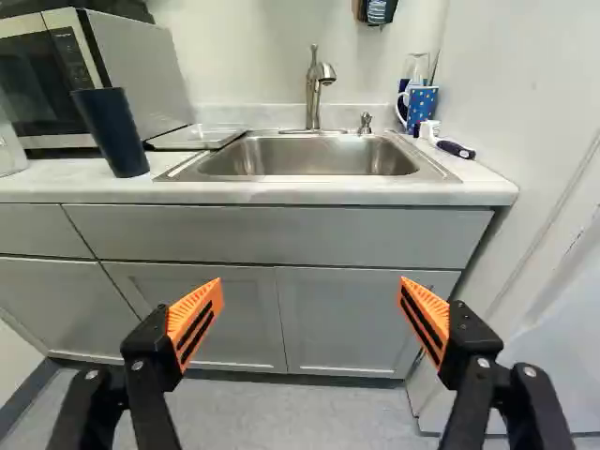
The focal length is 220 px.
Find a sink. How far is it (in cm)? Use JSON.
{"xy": [305, 157], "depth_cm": 78.6}
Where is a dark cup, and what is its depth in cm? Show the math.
Pixel: (110, 131)
Edge pixels: (93, 138), (134, 122)
Apparent size = √((134 - 93)² + (138 - 122)²) = 44 px
Actual size ≈ 7.8 cm
Depth = focal length · actual size / apparent size = 220 · 7.8 / 44 = 39.0 cm
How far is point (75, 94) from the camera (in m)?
0.367
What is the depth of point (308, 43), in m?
0.737
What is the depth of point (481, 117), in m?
0.489
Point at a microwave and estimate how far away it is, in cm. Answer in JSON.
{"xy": [141, 76], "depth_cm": 59.2}
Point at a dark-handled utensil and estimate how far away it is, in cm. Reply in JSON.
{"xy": [457, 148], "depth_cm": 53.3}
